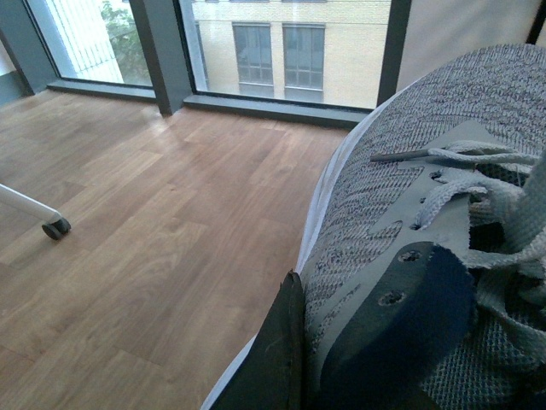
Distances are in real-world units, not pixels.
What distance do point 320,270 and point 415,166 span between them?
4.8 cm

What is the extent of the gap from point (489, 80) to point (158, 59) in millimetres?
1460

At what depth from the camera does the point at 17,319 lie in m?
0.71

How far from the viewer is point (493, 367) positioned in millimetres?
84

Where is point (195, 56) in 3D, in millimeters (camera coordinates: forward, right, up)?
(1502, -338, 678)

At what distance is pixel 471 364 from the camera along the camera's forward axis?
86mm

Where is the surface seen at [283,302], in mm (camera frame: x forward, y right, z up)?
(83, 3, -23)

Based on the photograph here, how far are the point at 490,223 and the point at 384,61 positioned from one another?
105.4 cm

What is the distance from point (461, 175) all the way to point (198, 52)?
1.61 meters

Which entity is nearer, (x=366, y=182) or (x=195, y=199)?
(x=366, y=182)

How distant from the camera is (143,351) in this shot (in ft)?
2.08

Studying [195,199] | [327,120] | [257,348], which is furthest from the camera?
[327,120]

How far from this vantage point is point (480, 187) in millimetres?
88

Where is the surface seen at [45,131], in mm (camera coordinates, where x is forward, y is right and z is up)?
(1492, -1002, 344)

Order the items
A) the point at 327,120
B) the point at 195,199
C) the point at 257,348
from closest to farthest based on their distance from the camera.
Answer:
the point at 257,348, the point at 195,199, the point at 327,120

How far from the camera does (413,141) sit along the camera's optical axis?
0.407 ft

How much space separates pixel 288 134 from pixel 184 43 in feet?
2.04

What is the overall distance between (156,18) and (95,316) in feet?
3.75

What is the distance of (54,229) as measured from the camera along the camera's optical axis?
2.921 ft

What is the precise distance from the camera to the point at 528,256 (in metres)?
0.08

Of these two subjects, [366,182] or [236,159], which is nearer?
[366,182]

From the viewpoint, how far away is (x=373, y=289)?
0.07m
